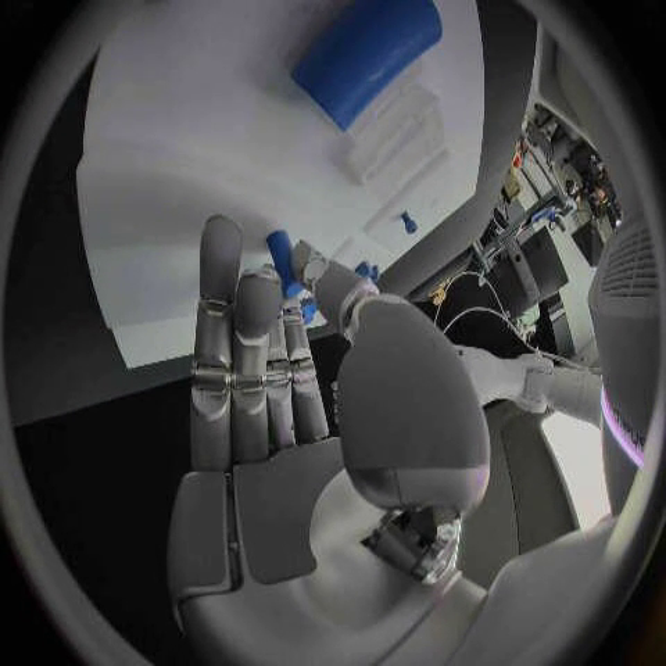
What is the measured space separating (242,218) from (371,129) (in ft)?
0.31

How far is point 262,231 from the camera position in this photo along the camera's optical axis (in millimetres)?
123

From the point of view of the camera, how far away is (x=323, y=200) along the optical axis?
5.17 inches

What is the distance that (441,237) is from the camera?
0.34m

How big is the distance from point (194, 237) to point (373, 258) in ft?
0.76

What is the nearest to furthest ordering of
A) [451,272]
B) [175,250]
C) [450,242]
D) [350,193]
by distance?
[175,250] < [350,193] < [450,242] < [451,272]

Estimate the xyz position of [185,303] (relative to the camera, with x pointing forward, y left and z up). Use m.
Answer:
(0.132, 0.122, 0.020)

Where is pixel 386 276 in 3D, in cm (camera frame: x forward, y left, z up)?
(38.6, -12.8, 9.6)

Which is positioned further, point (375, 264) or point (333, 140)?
point (375, 264)

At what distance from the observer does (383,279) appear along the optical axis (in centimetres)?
39.1

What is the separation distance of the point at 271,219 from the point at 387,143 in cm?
9.6

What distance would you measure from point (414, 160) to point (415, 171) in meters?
0.01

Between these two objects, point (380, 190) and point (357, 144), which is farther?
point (380, 190)

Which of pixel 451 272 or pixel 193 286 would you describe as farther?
pixel 451 272

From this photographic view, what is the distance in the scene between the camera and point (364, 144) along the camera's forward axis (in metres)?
0.10

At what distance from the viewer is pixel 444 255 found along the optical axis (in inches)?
19.19

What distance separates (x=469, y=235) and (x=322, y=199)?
0.53 meters

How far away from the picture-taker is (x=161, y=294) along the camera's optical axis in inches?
4.21

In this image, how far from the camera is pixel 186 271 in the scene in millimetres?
108

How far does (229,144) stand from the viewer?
6.7 centimetres

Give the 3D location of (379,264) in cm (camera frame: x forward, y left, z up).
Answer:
(29.2, -8.6, 8.9)

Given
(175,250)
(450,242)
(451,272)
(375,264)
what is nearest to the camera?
(175,250)

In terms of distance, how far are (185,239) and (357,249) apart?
7.20 inches
